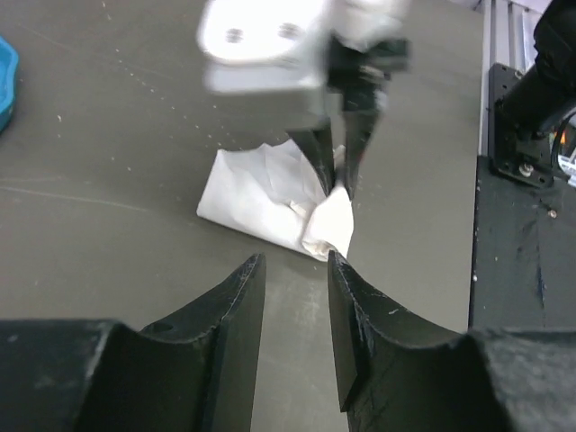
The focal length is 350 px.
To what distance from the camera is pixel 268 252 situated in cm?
27.2

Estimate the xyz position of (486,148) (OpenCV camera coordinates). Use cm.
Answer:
(21.6, -7.6, 38.8)

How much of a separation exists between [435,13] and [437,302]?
1.502 ft

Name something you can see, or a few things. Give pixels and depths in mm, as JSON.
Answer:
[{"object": "cloth", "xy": [262, 193], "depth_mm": 270}]

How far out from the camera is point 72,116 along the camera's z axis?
297 mm

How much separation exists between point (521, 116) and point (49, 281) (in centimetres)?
46.8

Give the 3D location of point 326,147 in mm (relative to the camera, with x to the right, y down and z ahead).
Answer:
(23, -47, 239)

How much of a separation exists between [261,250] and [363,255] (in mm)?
84

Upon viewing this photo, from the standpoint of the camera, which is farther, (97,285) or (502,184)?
(502,184)

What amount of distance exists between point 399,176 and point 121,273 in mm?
255

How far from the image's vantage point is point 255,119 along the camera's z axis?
136 mm

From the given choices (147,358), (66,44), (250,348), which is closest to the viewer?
(147,358)

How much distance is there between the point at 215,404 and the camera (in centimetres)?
6.6

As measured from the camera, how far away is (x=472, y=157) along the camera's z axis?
0.376 meters

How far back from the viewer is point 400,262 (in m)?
0.293

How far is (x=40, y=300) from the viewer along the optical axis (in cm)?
22.3

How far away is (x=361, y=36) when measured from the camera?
117 millimetres

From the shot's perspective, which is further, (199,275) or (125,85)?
(125,85)
